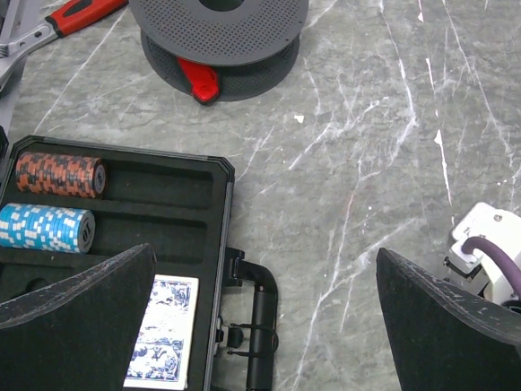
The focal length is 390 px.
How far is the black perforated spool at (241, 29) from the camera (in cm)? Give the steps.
Physical span ≈ 17.0 cm
Opposite edges: (142, 29), (300, 29)
Span in pixels = 300 - 142 = 158 px
Distance from the camera = focal length × physical span / span in pixels = 390 × 17.0 / 158 = 42.0 cm
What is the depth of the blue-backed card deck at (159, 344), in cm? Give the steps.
Physical span ≈ 8.9 cm
Opposite edges: (154, 388), (168, 276)
Span in pixels = √((168 - 154)² + (388 - 276)²) = 113 px
Distance from the camera = focal length × physical span / span in pixels = 390 × 8.9 / 113 = 30.7 cm
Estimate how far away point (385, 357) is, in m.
0.39
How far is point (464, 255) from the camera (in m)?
0.26
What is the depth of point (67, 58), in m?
0.46
